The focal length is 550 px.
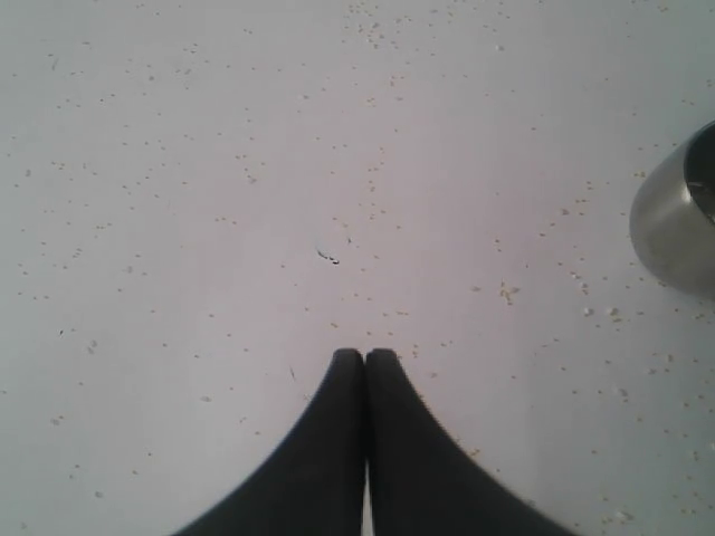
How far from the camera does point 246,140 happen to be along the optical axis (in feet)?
1.240

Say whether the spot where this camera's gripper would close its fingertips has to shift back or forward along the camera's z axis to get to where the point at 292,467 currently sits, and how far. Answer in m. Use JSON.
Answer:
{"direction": "back", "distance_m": 0.046}

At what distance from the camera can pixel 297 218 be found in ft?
1.152

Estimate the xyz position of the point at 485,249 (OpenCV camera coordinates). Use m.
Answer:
(0.078, 0.004, 0.329)

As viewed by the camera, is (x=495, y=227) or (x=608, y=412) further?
(x=495, y=227)

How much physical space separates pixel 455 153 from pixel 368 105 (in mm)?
70

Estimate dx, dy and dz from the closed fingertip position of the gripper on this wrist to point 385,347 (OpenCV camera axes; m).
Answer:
(0.016, 0.028, 0.194)

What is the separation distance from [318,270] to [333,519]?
0.276m

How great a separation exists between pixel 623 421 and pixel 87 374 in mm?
300

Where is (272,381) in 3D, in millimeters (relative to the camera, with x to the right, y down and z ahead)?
(-48, 79, 315)

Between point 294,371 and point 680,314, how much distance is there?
0.215m

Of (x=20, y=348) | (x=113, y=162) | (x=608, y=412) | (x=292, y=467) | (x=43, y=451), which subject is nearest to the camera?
(x=292, y=467)

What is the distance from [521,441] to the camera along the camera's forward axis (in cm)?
28.8

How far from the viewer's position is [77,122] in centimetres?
40.0

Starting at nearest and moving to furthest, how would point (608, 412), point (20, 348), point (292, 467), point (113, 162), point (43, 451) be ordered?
point (292, 467)
point (608, 412)
point (43, 451)
point (20, 348)
point (113, 162)

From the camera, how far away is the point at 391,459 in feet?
0.251

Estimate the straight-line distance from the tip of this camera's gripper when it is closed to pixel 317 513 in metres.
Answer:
0.057

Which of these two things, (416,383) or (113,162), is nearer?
(416,383)

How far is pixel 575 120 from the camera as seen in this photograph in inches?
13.91

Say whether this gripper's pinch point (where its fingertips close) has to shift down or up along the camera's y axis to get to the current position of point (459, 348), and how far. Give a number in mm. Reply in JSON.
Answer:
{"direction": "down", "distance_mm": 28}

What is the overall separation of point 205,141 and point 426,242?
0.557 ft

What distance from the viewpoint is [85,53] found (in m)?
0.423

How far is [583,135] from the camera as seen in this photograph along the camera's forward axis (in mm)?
349

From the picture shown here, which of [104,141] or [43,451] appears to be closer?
[43,451]

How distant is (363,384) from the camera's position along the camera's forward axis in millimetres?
98

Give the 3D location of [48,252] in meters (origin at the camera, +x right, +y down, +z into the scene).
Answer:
(-0.200, 0.006, 0.362)

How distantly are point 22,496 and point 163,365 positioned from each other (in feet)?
0.327
